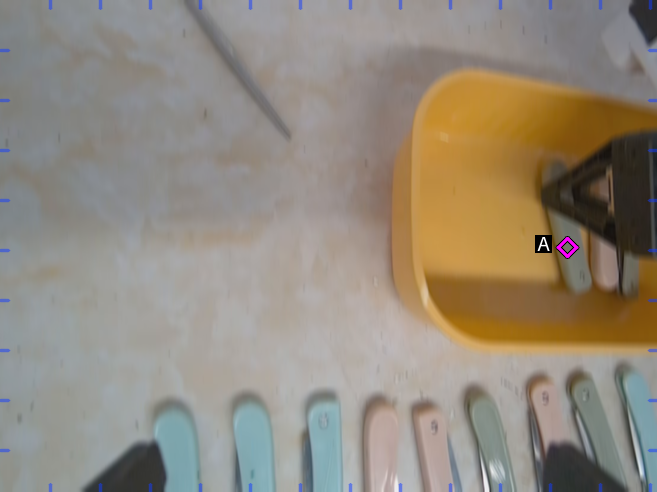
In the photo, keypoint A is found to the right of the gripper.
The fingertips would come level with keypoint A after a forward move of 8.1 in.
